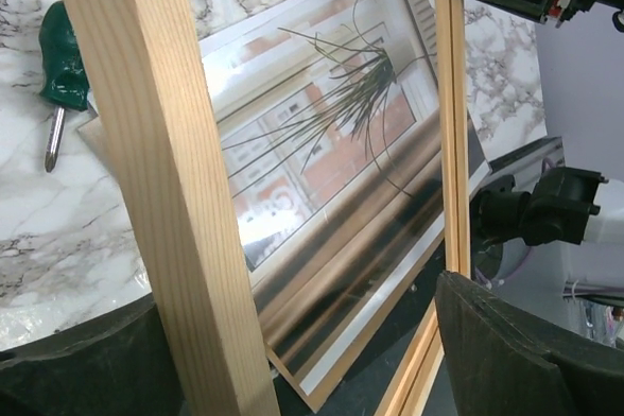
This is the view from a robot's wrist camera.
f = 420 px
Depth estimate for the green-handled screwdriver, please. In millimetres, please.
approximately 234 mm
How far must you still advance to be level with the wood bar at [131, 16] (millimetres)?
approximately 9 mm
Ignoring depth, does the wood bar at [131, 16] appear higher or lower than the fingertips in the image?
higher
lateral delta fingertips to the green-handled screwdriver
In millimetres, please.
151 mm to the left
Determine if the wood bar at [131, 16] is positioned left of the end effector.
yes
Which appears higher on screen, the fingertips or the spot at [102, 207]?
the spot at [102, 207]
